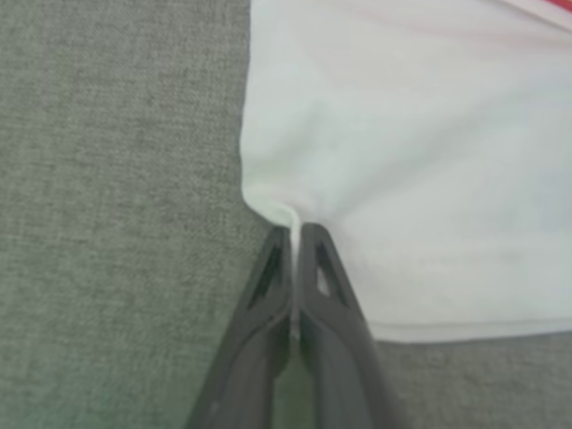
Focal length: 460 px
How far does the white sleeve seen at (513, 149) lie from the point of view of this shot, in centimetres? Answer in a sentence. The camera is separated from the white sleeve seen at (513, 149) by 11.2 centimetres.
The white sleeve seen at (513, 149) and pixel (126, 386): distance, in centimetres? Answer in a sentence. The vector from the white sleeve seen at (513, 149) to pixel (126, 386) has a length of 10.5 centimetres.
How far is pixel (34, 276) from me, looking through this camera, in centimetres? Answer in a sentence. From the viewpoint of this photo, pixel (34, 276) is 9.5 centimetres away.
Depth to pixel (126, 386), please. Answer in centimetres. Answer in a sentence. Relative to the camera, pixel (126, 386) sits at a depth of 8.9 centimetres.
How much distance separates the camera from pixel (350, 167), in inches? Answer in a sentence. From the lens, pixel (350, 167) is about 4.3 inches away.
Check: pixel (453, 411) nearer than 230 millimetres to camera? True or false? True
